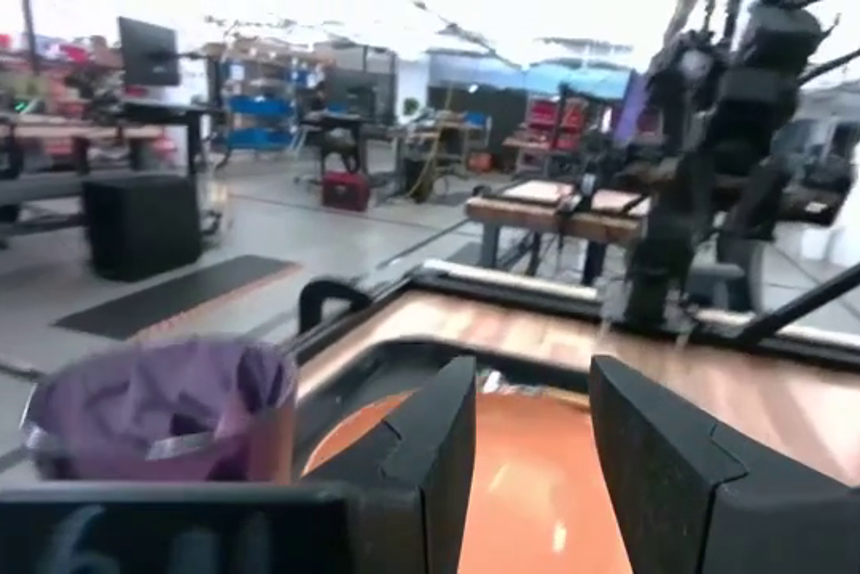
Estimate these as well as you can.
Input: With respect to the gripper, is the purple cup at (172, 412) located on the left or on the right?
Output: left
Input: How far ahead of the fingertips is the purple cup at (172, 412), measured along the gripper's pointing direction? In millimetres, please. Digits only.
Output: 97
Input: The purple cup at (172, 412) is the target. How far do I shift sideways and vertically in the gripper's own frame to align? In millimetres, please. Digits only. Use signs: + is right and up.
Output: (-152, -72)
